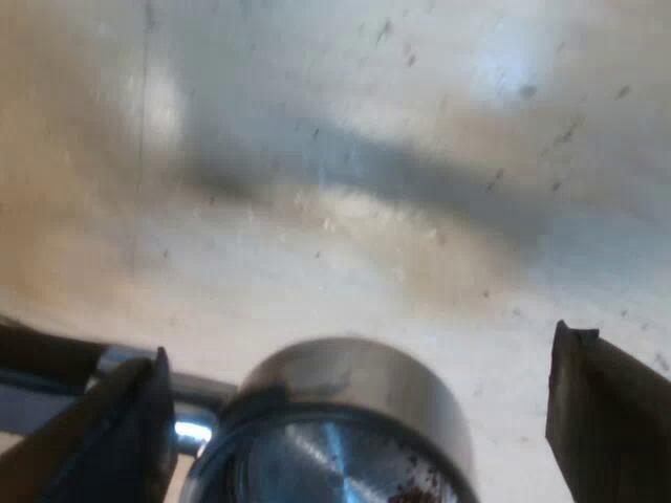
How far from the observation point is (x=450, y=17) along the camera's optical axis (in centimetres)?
21.2

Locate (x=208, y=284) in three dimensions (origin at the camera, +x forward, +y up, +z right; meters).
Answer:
(0.280, -0.009, -0.060)

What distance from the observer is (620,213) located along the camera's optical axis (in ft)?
0.707

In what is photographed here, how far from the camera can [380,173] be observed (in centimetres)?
23.8

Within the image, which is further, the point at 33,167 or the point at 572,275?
the point at 33,167

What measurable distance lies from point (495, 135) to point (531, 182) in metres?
0.020

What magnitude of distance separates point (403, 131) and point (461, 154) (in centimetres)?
2.3

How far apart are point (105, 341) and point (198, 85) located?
0.136 meters

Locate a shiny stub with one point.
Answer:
(189, 430)

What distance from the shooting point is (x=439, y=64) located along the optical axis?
0.218 metres

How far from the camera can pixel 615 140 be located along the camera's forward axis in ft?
0.684

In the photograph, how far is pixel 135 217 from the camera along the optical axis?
0.919 ft

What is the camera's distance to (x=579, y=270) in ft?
0.742

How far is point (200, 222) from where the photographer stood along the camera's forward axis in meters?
0.270

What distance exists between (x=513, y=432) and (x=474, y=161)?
109mm

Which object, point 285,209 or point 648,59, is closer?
point 648,59

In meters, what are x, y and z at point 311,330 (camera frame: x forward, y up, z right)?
(0.271, -0.029, -0.014)

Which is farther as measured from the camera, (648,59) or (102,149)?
(102,149)
